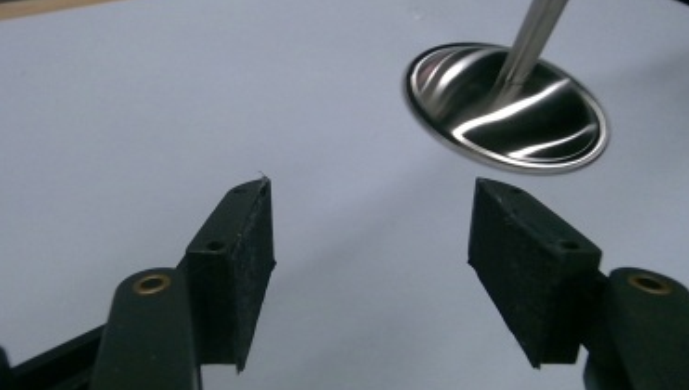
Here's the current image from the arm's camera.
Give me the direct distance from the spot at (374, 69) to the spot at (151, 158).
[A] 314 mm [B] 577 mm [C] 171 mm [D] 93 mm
C

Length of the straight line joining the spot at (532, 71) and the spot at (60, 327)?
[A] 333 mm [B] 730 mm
A

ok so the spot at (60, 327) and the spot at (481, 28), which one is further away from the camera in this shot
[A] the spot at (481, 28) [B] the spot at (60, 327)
A

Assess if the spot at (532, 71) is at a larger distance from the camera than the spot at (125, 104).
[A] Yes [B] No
A

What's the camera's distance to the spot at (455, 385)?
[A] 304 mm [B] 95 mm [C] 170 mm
C

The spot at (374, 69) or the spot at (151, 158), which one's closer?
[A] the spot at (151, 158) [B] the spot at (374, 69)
A

